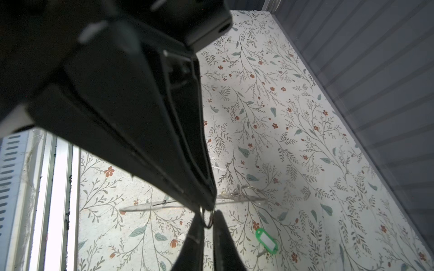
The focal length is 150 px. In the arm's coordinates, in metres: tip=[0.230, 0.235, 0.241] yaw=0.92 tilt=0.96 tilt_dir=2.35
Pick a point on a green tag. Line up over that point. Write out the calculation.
Green tag: pixel (266, 240)
Spot straight below the gripper: (184, 216)
Offset right in the image ≈ 0.164 m
Offset up in the image ≈ -0.042 m
Image right, in the arm's axes = (cos(yaw), sin(yaw)) = (cos(0.92), sin(0.92)) = (0.606, 0.796)
Image up, in the arm's axes = (-sin(yaw), cos(yaw)) = (-0.796, 0.606)
Move = offset right · image right + offset up · image up = 0.164 · (0.606, 0.796) + (-0.042) · (-0.796, 0.606) = (0.133, 0.105) m
New position = tip + move = (0.230, 0.235) + (0.133, 0.105) = (0.363, 0.340) m
Length of the move = √(0.133² + 0.105²) = 0.169 m
Lined up to begin with (within 0.02 m)? 0.169 ≥ 0.02, so no
